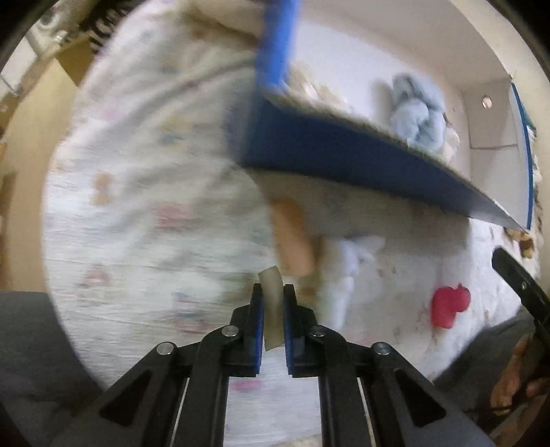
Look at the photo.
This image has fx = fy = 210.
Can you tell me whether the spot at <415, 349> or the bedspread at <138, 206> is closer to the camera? Pretty sure it's the bedspread at <138, 206>.
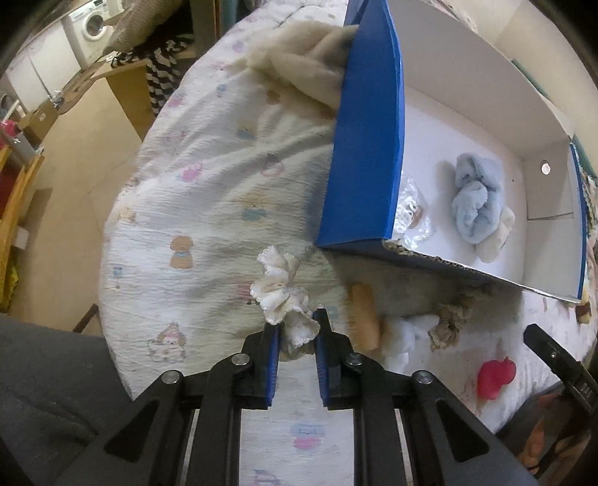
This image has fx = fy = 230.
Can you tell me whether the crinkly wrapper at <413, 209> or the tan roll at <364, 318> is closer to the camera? Pretty sure it's the tan roll.
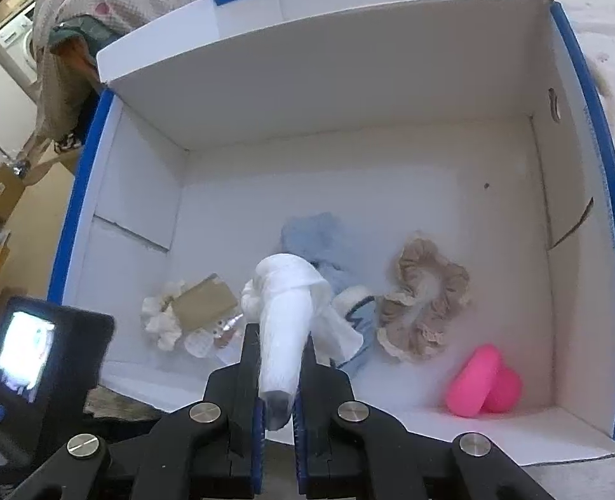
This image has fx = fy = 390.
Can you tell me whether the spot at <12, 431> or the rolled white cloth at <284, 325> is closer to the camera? Pretty sure it's the rolled white cloth at <284, 325>.
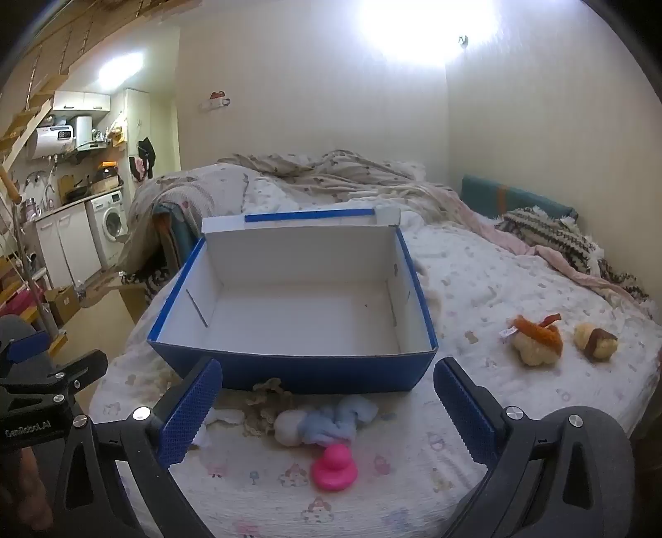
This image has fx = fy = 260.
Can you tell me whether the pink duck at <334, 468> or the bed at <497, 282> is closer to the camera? Pretty sure it's the pink duck.
